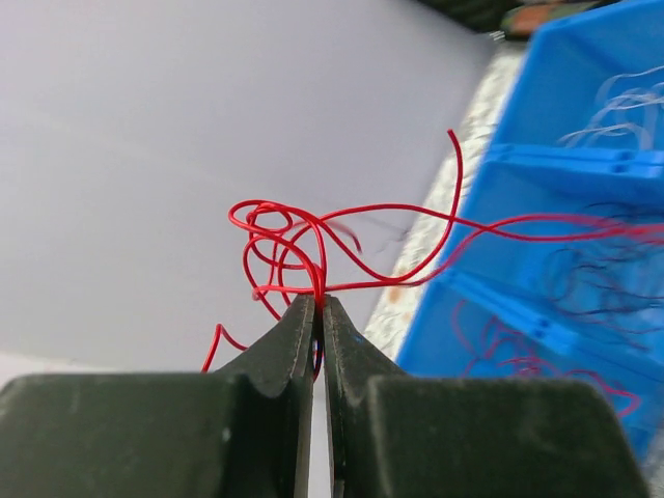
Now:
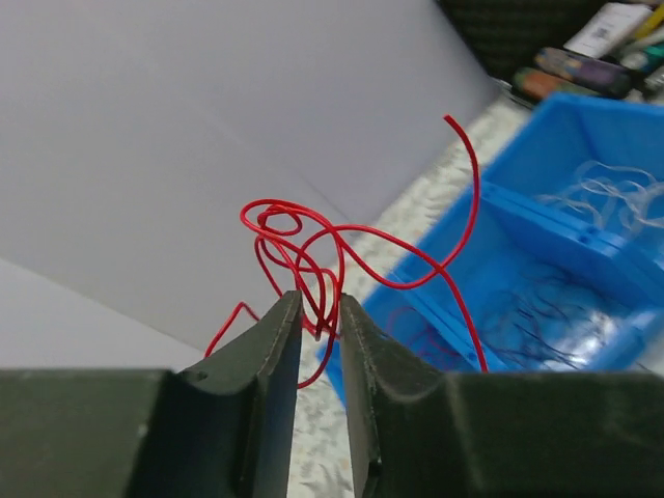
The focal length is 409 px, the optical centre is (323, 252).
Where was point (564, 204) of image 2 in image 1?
[598, 134]
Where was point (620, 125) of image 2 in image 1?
[626, 27]
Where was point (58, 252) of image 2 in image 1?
[137, 346]
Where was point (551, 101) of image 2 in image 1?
[538, 34]
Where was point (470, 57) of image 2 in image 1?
[450, 24]
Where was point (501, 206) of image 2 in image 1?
[522, 164]
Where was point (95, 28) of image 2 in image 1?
[102, 145]
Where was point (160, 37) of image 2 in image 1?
[156, 130]
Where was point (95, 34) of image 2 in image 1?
[104, 150]
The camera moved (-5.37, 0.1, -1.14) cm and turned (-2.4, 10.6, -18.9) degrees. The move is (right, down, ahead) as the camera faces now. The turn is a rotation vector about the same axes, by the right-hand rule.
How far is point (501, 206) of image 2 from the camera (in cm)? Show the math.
Same point in image 1: (522, 164)
Lens distortion: small
Corrected for the turn = (522, 164) rotated by (2.4, -10.6, 18.9) degrees = (456, 206)
Parallax in x = 456 - 501 = -45 px
Pixels from centre = 456 - 323 = 133 px
Depth = (focal length * move right - pixels from centre * move ahead) / parallax = (409 * (-5.37) - 133 * (-1.14)) / (-45) = (-2196.33 - (-151.62)) / (-45) = -2044.71 / (-45) = 45.4 cm
